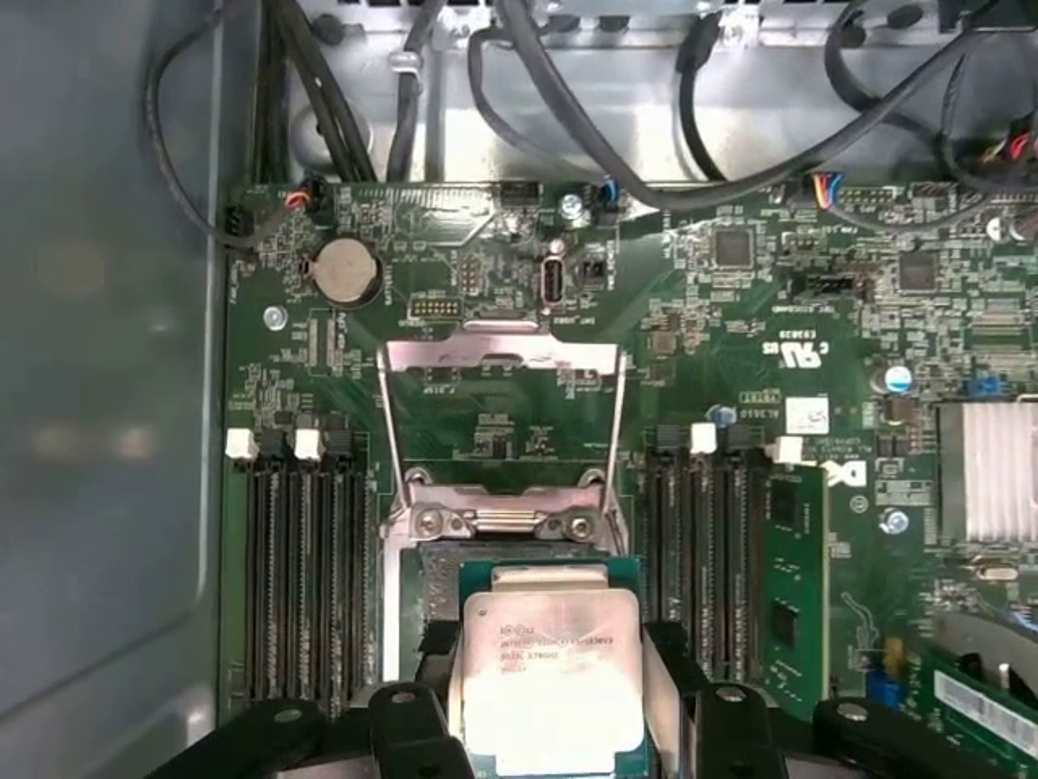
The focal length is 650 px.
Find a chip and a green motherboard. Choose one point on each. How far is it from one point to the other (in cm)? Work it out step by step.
Chip: at (917, 271), depth ≈ 20.1 cm
Green motherboard: at (780, 356), depth ≈ 20.2 cm
Offset across the image ≈ 5.1 cm
Depth offset = 20.2 − 20.1 = 0.1 cm
Distance = √(offset across the image² + depth offset²) = √(5.1² + 0.1²) = 5.1 cm
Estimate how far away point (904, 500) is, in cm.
19.9
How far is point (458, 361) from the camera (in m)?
0.200
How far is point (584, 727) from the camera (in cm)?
15.4
